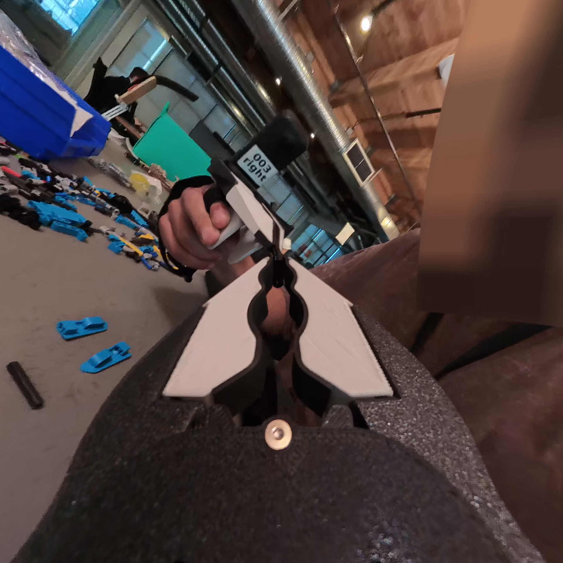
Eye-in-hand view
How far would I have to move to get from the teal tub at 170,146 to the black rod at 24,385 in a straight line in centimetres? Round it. around 140cm
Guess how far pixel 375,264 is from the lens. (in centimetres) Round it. around 41cm
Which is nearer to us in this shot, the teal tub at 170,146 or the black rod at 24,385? the black rod
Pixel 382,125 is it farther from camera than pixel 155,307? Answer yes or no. yes
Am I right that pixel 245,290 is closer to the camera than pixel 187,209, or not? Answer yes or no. yes
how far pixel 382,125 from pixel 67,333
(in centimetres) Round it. around 388cm
